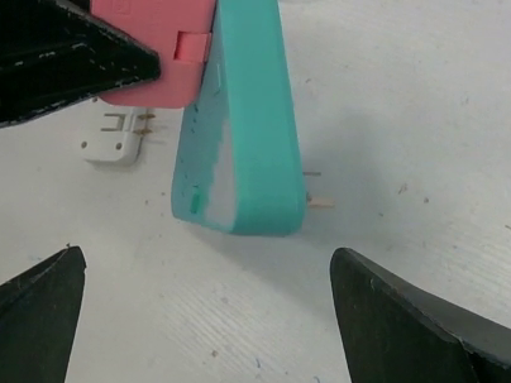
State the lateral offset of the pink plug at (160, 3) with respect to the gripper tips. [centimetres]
left: 2.1
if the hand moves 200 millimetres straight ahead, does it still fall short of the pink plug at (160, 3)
No
